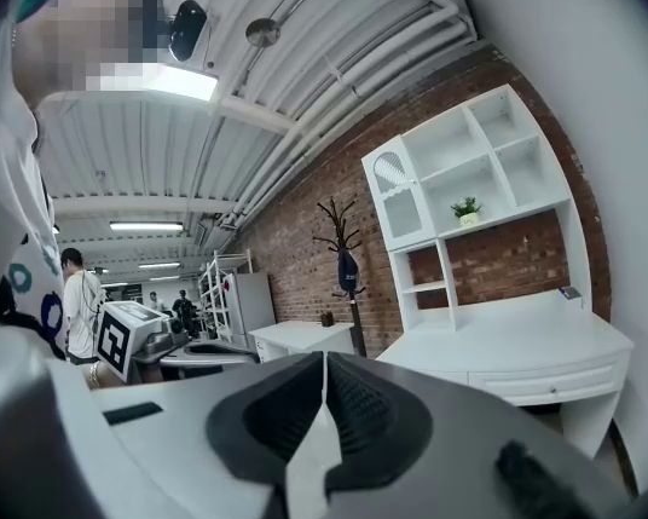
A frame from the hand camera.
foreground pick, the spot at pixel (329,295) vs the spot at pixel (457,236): the spot at pixel (457,236)
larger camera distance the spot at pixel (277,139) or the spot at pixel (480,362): the spot at pixel (277,139)
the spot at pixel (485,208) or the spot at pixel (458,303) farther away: the spot at pixel (458,303)
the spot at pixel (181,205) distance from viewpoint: 2519 millimetres
